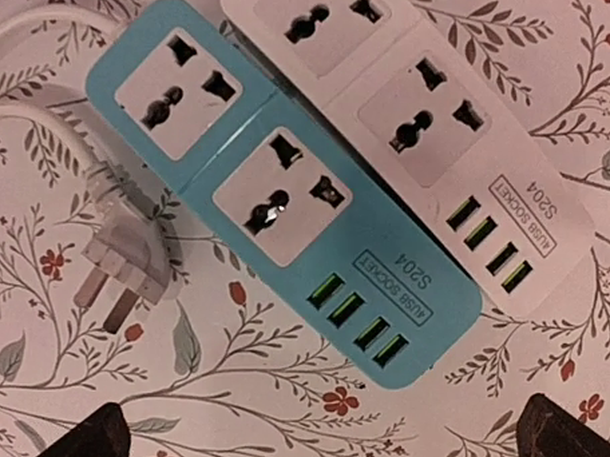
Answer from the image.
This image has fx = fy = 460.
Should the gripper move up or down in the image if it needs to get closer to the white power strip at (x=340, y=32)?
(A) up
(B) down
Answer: A
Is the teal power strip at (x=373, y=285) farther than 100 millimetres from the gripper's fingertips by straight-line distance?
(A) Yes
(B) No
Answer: B
